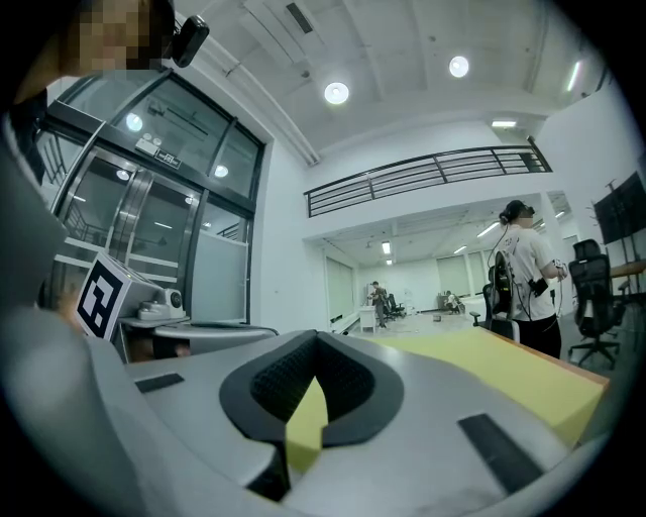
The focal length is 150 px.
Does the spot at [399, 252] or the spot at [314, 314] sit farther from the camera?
The spot at [399, 252]
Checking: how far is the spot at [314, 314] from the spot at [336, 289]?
1.65 m
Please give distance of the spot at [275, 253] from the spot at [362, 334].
3.35 m
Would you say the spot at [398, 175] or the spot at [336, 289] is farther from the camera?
The spot at [336, 289]
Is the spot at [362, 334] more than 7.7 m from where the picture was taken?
No
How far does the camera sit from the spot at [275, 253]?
2.32 m
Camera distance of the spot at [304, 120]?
2.74 m
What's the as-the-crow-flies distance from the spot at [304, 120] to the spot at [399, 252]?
4.87 m
